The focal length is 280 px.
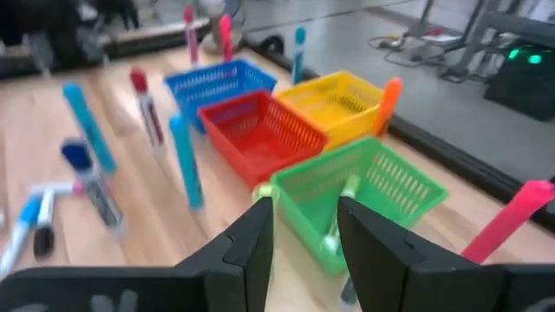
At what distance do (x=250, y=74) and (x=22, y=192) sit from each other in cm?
36.2

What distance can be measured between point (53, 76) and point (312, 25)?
3.59 meters

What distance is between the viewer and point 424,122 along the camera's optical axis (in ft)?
6.73

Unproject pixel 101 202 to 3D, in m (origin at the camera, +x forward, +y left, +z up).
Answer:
(0.259, 0.165, -0.042)

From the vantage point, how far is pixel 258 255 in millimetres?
71

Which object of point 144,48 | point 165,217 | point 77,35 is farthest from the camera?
point 144,48

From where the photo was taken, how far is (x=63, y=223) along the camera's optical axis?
0.999ft

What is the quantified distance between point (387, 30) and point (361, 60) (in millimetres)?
1108

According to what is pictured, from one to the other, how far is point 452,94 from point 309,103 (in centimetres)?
246.7

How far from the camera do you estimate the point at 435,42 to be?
2983 mm

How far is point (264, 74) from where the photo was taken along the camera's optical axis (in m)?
0.47

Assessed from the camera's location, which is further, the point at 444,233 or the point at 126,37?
the point at 126,37

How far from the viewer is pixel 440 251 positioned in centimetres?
6.3

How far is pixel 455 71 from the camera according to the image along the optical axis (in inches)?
106.02

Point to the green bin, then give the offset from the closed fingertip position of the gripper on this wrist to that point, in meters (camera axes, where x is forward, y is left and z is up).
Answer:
[391, 187], offset (0.229, -0.126, -0.018)

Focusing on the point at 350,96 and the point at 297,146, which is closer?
the point at 297,146

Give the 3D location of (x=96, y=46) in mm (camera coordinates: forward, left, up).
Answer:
(601, 392, 240)

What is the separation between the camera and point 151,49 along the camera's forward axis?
2.158 ft
